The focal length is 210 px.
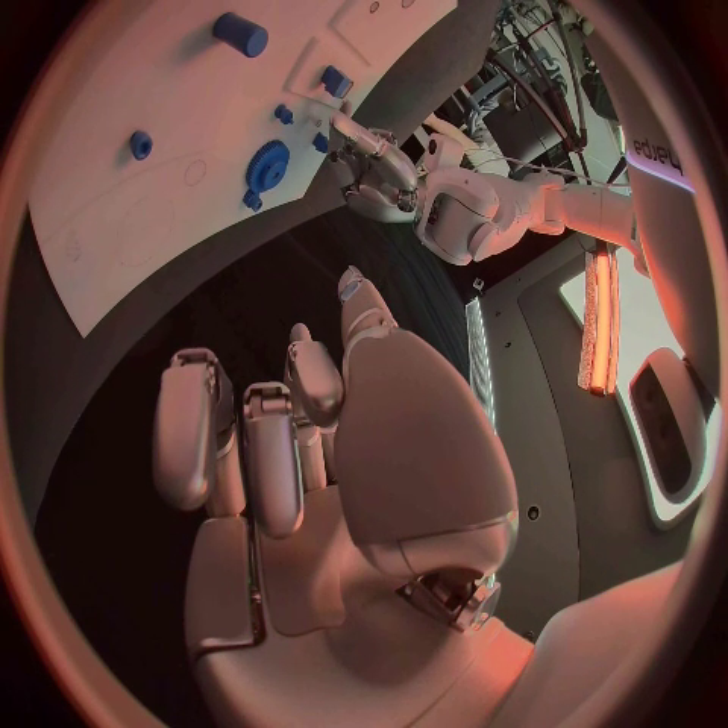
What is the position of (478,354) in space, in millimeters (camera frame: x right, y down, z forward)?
(1357, -87, 2068)

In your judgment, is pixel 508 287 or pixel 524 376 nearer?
pixel 524 376

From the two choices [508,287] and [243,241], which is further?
[508,287]

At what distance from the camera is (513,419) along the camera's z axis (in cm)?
135.6

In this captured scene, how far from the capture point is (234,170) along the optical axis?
162 mm

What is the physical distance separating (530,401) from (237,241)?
1.957 metres

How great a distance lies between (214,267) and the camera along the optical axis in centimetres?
28.4

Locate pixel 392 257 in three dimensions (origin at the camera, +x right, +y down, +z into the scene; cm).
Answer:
(27.4, -68.4, 154.1)

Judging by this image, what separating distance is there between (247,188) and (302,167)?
112 millimetres

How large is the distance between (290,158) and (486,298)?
3.040 meters

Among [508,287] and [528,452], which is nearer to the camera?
[528,452]

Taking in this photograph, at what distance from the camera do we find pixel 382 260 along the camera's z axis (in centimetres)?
141.2

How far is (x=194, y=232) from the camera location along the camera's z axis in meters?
0.177

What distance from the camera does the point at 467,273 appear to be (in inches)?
103.39

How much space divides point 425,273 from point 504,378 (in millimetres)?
1152

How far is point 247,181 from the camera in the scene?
0.621 feet

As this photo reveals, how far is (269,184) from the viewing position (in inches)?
8.12
